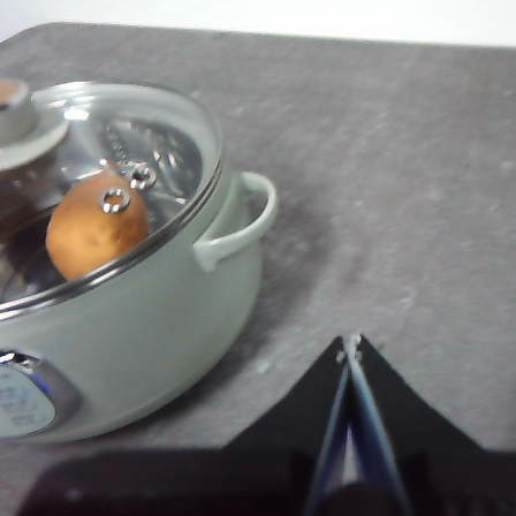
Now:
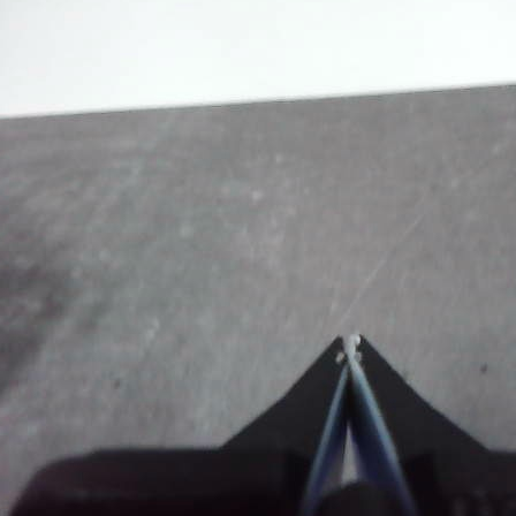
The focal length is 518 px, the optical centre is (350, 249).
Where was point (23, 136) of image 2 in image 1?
[274, 58]
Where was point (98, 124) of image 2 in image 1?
[341, 55]
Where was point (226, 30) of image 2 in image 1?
out of view
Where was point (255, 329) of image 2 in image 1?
[512, 324]
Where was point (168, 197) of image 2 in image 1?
[416, 152]
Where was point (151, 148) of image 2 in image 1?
[395, 90]
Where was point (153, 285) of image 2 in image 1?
[407, 249]
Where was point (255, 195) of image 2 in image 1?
[505, 165]
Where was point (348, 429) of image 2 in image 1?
on the gripper
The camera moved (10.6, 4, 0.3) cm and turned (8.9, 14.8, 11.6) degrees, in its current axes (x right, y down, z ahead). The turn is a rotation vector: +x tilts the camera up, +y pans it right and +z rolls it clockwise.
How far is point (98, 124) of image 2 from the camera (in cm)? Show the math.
In image 1: (341, 55)
Lens distortion: small
With the camera's turn undone = (341, 55) rotated by (-8.9, -14.8, -11.6) degrees = (176, 155)
Disparity in x = 176 - 98 = 78 px
Pixels from centre = 176 - 350 = -174 px
Depth = (focal length · move right - pixels from centre · move ahead) / disparity = (518 · 10.6 - (-174) · 0.3) / 78 = (5490.8 - (-52.2)) / 78 = 5543 / 78 = 71.1 cm
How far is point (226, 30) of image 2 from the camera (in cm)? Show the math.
In image 1: out of view, so can't triangulate
Depth ≈ 71.4 cm
